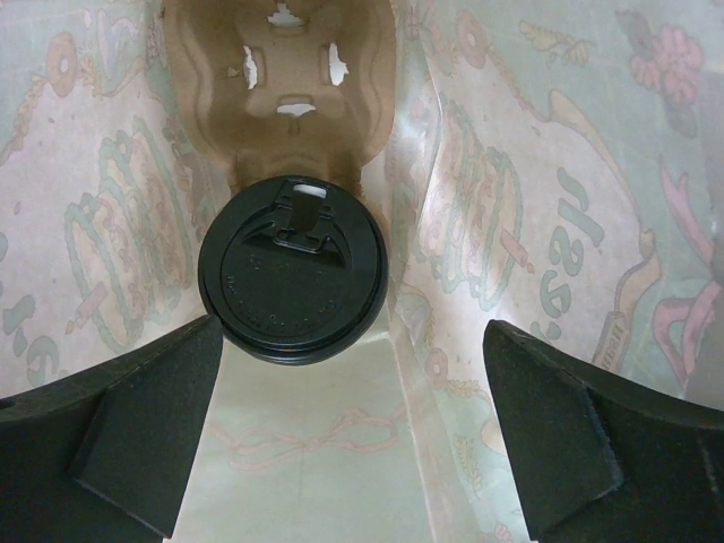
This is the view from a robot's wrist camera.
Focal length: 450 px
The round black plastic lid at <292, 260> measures 8.3 centimetres across.
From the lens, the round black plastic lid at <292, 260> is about 20.0 centimetres away.
